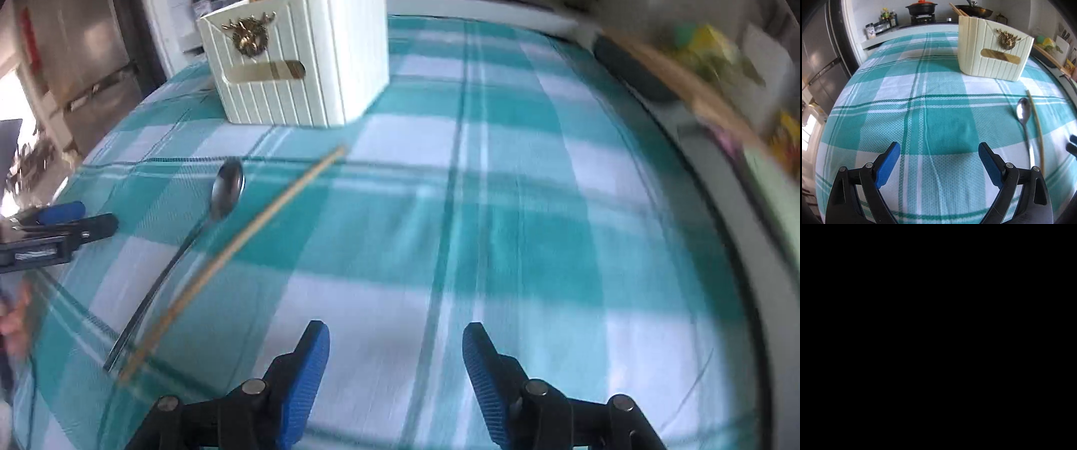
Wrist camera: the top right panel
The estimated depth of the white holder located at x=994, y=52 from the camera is 16 centimeters.
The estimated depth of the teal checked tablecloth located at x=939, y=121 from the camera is 15 centimeters.
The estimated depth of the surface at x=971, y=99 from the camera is 17 centimeters.
